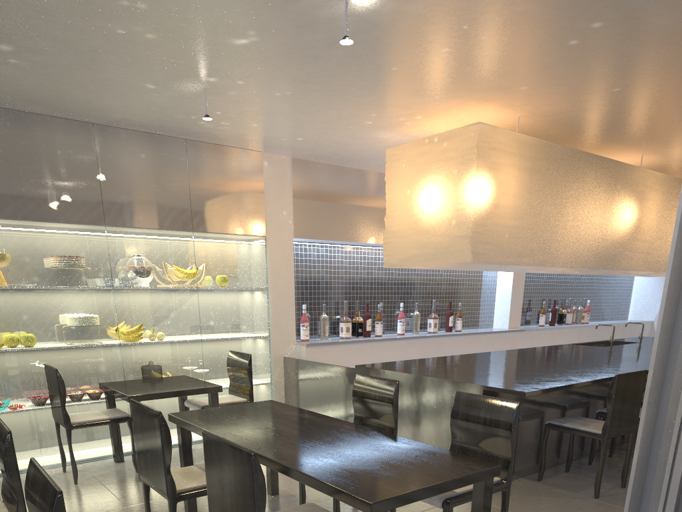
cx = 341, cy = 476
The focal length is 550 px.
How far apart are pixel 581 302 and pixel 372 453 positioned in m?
3.70

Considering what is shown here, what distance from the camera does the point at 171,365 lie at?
2343 millimetres

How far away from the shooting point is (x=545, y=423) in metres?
2.05

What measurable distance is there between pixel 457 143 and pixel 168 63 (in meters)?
0.91

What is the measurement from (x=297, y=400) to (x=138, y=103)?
1301mm

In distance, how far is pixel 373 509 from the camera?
3.05 ft

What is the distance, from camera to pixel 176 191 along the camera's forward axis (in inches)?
85.8

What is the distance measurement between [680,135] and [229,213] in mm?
1803

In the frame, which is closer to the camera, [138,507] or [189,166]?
[138,507]

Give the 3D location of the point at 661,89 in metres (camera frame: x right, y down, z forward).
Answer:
(0.95, -1.15, 1.62)

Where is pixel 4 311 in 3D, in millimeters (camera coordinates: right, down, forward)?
(-1184, -583, 1930)

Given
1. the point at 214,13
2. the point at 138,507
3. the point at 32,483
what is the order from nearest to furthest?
1. the point at 32,483
2. the point at 214,13
3. the point at 138,507

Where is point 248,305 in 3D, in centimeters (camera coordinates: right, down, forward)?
(-42, -78, 249)

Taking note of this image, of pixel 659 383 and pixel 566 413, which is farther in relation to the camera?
pixel 566 413

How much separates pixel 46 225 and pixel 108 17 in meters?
0.92

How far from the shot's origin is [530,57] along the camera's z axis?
1402 mm

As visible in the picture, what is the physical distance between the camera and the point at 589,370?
211 cm

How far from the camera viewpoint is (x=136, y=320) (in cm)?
221

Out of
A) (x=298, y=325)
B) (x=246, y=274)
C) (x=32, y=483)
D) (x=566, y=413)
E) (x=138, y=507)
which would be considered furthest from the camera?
(x=298, y=325)

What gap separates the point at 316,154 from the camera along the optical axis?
2391 millimetres

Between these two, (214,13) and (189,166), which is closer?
(214,13)

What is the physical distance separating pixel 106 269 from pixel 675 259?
1885 mm

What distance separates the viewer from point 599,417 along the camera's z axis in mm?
2123
